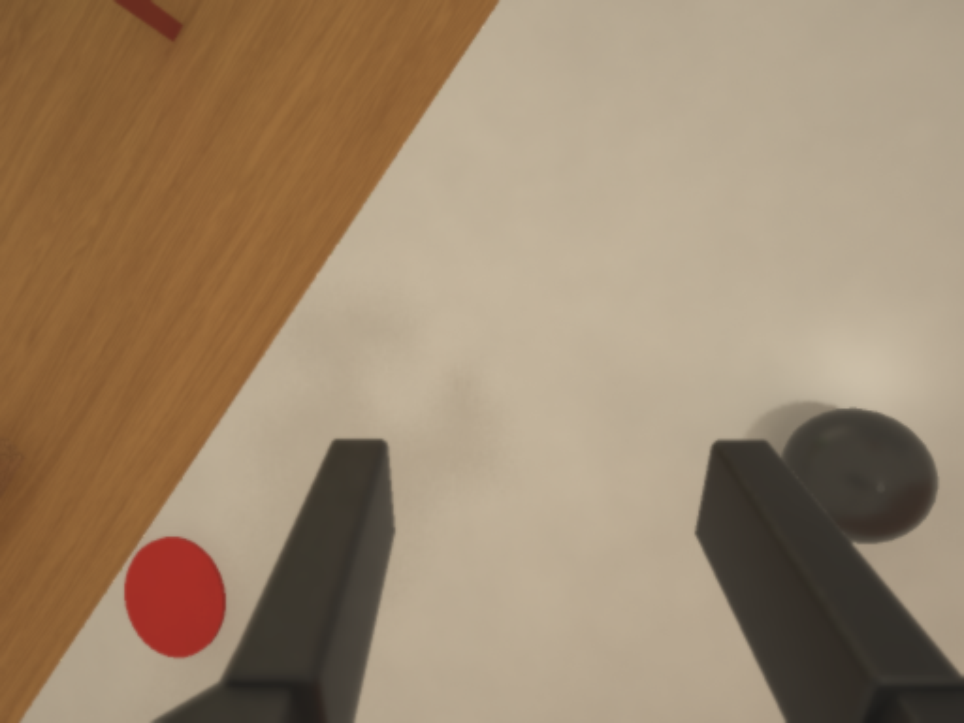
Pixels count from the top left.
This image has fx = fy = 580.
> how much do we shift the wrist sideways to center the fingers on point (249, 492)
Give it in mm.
184 left
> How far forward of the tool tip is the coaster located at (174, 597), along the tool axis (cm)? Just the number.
24.5
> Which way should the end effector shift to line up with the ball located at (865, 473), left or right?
right
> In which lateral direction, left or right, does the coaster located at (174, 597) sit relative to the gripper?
left
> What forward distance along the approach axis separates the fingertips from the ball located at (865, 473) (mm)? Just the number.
141
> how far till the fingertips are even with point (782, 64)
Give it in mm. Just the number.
295
